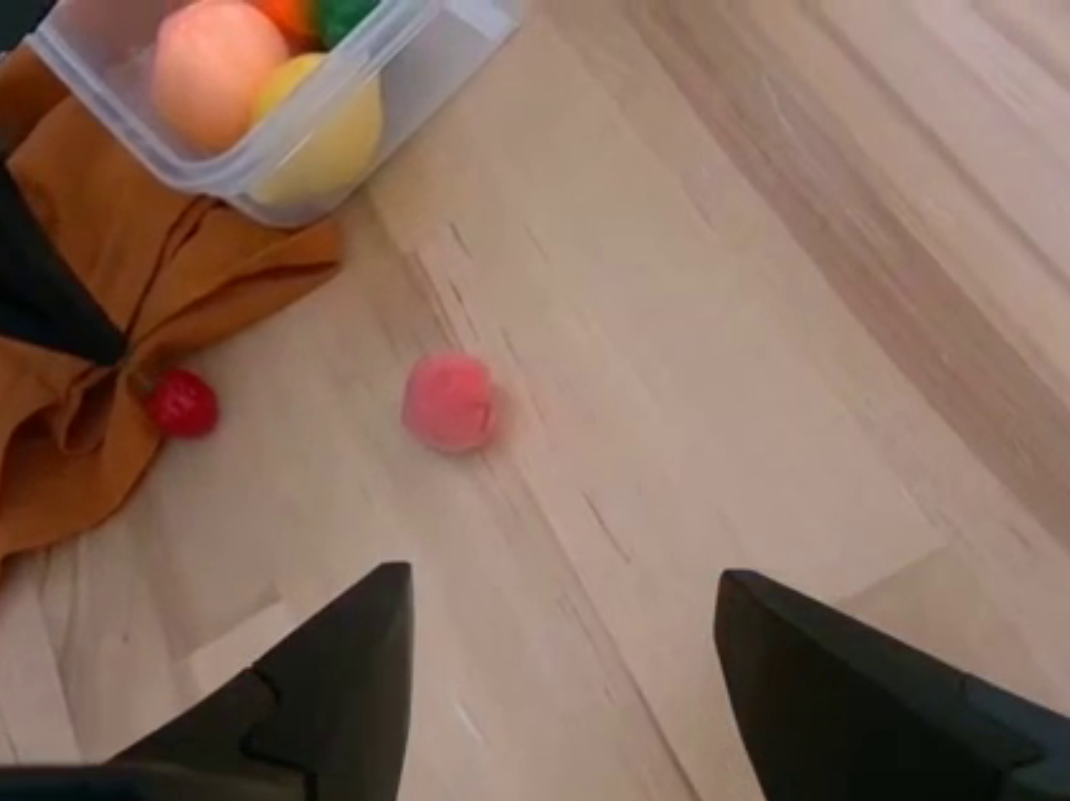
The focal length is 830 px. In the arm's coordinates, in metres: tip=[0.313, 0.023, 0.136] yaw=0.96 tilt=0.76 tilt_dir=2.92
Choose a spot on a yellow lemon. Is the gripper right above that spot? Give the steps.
Yellow lemon: at (315, 122)
Where the gripper would land: (682, 682)
Gap right in the picture ≈ -0.090 m
Gap up in the picture ≈ 0.165 m
Picture right, in the arm's axes = (cos(yaw), sin(yaw)) = (cos(0.96), sin(0.96)) = (0.574, 0.819)
Picture up, in the arm's axes = (-sin(yaw), cos(yaw)) = (-0.819, 0.574)
Move = gap right × picture right + gap up × picture up = -0.090 × (0.574, 0.819) + 0.165 × (-0.819, 0.574) = (-0.187, 0.021) m
New position = tip + move = (0.313, 0.023) + (-0.187, 0.021) = (0.126, 0.044) m
Length of the move = √((-0.187)² + 0.021²) = 0.188 m
Lined up (within 0.02 m)? 0.188 ≥ 0.02, so no
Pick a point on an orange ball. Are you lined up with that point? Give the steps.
Orange ball: at (219, 69)
Where the gripper would land: (682, 682)
Gap right in the picture ≈ -0.137 m
Gap up in the picture ≈ 0.209 m
Picture right, in the arm's axes = (cos(yaw), sin(yaw)) = (cos(0.96), sin(0.96)) = (0.574, 0.819)
Picture up, in the arm's axes = (-sin(yaw), cos(yaw)) = (-0.819, 0.574)
Move = gap right × picture right + gap up × picture up = -0.137 × (0.574, 0.819) + 0.209 × (-0.819, 0.574) = (-0.250, 0.008) m
New position = tip + move = (0.313, 0.023) + (-0.250, 0.008) = (0.063, 0.031) m
Length of the move = √((-0.250)² + 0.008²) = 0.250 m
Lined up (within 0.02 m)? 0.250 ≥ 0.02, so no
